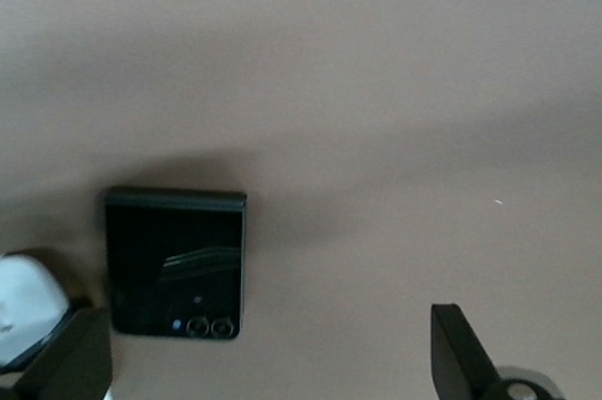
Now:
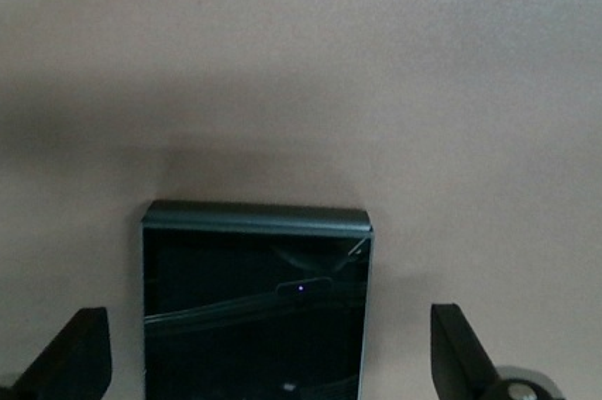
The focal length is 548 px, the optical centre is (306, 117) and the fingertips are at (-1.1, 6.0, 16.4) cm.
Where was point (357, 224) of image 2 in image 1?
[237, 201]
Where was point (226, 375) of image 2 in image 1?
[159, 292]
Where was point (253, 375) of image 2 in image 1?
[175, 293]
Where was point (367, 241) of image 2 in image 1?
[239, 213]
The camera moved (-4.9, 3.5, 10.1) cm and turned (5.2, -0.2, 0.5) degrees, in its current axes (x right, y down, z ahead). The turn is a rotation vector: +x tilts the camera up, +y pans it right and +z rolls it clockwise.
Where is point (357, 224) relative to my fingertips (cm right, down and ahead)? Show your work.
Same point in image 1: (237, 201)
Lens distortion: small
With the camera's turn undone = (237, 201) rotated by (-5.2, 0.2, -0.5) degrees = (239, 253)
Parallax in x = 239 − 357 = -118 px
Pixels from centre = 239 − 306 = -67 px
Depth = (focal length × move right − pixels from centre × move ahead) ÷ parallax = (548 × (-4.9) − (-67) × 10.1) ÷ (-118) = (-2685.2 − (-676.7)) ÷ (-118) = -2008.5 ÷ (-118) = 17.0 cm
Right of the camera = (x − centre x) × depth ÷ focal length = (357 − 306) × 17.0 ÷ 548 = 1.6 cm
Down from the camera = (y − centre y) × depth ÷ focal length = (224 − 117) × 17.0 ÷ 548 = 3.3 cm
Offset = (right, down, depth) − fingertips = (1.6, 3.3, 17.0) − (-1.1, 6.0, 16.4) = (2.7, -2.7, 0.6) cm
Between the fingers? no
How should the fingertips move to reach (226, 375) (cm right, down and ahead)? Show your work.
Same point in image 1: (159, 292)
Lens distortion: small
With the camera's turn undone = (159, 292) rotated by (-5.2, 0.2, -0.5) degrees = (158, 350)
Parallax in x = 158 − 226 = -68 px
Pixels from centre = 158 − 306 = -148 px
Depth = (focal length × move right − pixels from centre × move ahead) ÷ parallax = (548 × (-4.9) − (-148) × 10.1) ÷ (-68) = (-2685.2 − (-1494.8)) ÷ (-68) = -1190.4 ÷ (-68) = 17.5 cm
Right of the camera = (x − centre x) × depth ÷ focal length = (226 − 306) × 17.5 ÷ 548 = -2.6 cm
Down from the camera = (y − centre y) × depth ÷ focal length = (375 − 117) × 17.5 ÷ 548 = 8.2 cm
Offset = (right, down, depth) − fingertips = (-2.6, 8.2, 17.5) − (-1.1, 6.0, 16.4) = (-1.5, 2.2, 1.1) cm
Between the fingers? no
